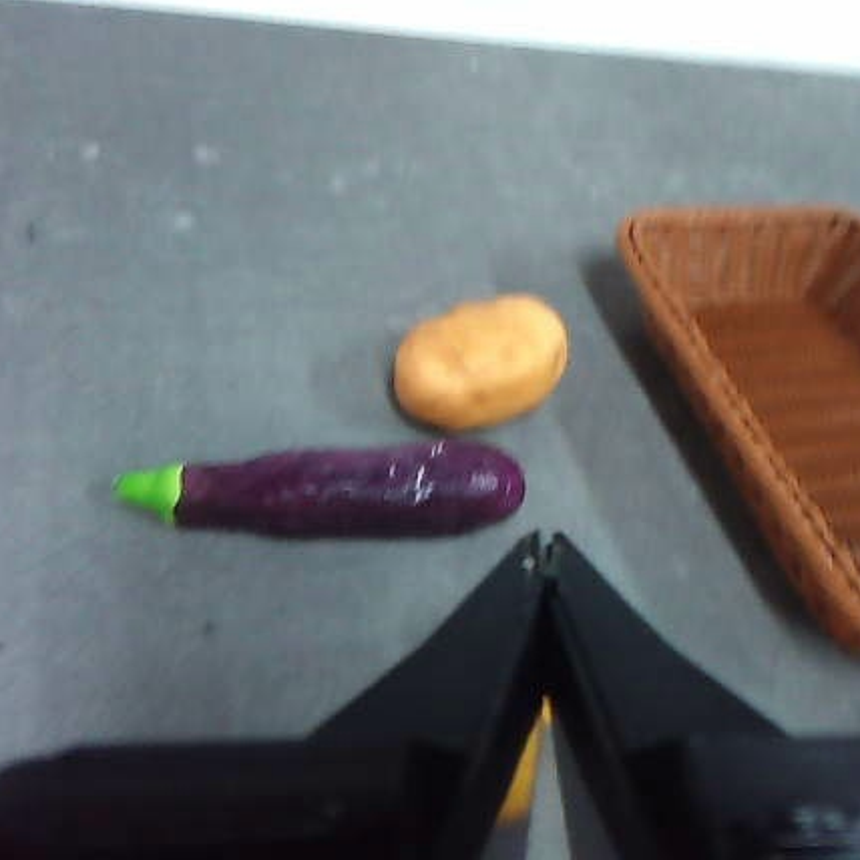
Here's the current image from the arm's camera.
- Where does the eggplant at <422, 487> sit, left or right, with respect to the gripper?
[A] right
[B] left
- B
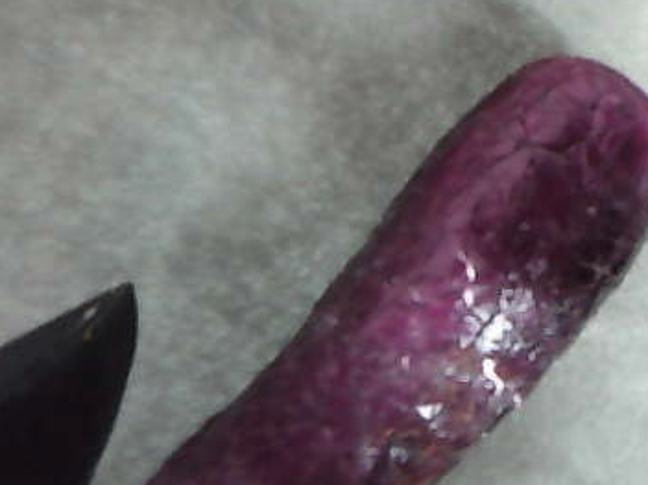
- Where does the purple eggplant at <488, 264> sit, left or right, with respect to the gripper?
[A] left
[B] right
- B
